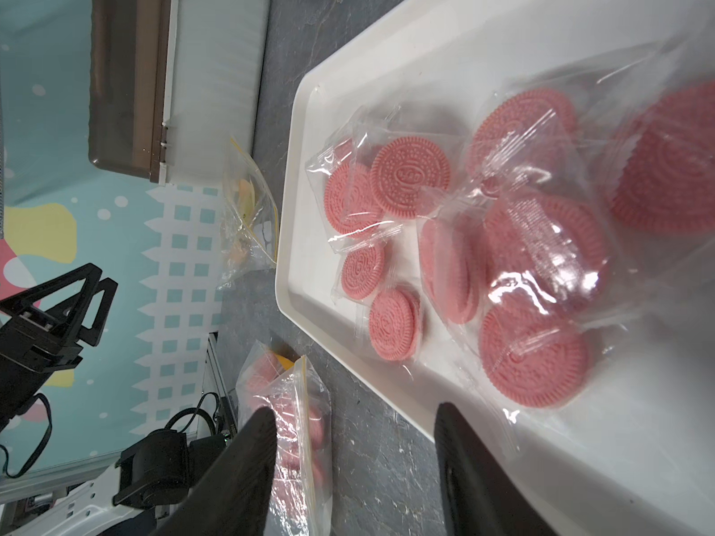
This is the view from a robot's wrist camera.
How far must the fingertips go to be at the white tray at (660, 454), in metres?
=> roughly 0.104m
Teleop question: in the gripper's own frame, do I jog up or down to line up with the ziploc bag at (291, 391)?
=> down
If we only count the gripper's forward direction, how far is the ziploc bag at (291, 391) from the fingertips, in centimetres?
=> roughly 11.7cm
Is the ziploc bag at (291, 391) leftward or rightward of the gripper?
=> left
